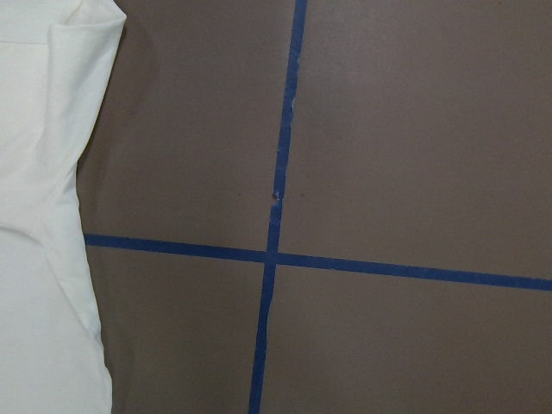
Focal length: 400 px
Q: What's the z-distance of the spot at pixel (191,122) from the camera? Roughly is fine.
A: Somewhere near 35 cm.
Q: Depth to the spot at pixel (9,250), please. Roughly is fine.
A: It's 34 cm away.
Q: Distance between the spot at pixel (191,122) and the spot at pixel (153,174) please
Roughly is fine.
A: Best guess: 6 cm.
